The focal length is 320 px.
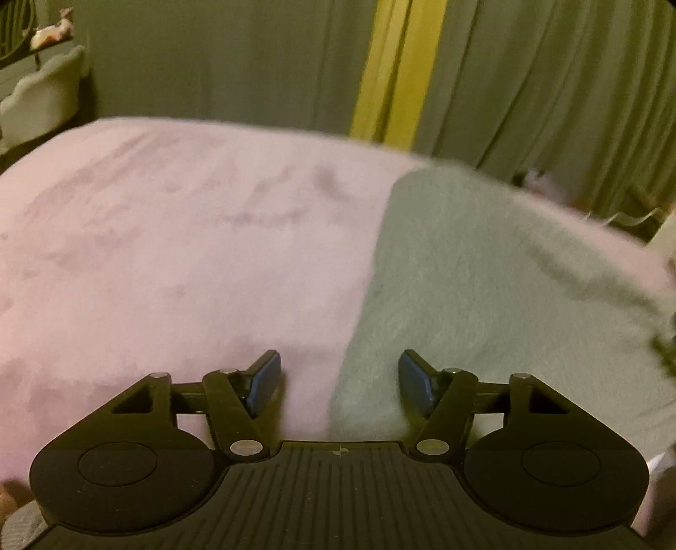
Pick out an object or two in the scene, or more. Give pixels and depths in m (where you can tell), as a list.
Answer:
- pink blanket (168, 253): 0.224 m
- grey pants (485, 288)
- yellow strip (392, 71): 0.861 m
- pale chair (42, 97)

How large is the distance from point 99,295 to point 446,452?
24.2 cm

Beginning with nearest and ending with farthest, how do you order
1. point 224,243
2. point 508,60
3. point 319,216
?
point 224,243 < point 319,216 < point 508,60

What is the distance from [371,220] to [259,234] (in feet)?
0.345

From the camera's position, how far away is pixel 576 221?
1.337 ft

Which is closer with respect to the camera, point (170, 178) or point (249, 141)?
point (170, 178)

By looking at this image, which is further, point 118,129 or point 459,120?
point 459,120

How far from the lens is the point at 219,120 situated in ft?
3.382

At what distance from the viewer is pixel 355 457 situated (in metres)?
0.062

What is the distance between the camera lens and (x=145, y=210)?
10.09 inches

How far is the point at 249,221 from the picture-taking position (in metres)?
0.264

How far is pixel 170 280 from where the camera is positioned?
207mm

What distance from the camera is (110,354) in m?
0.158

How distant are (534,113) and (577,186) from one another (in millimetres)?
385

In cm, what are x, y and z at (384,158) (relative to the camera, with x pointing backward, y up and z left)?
(-40.1, 17.3, -5.8)

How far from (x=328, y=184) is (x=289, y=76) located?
856 mm

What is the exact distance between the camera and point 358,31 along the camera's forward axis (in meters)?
0.767

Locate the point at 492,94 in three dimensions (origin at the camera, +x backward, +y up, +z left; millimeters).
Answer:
(-847, 661, -520)
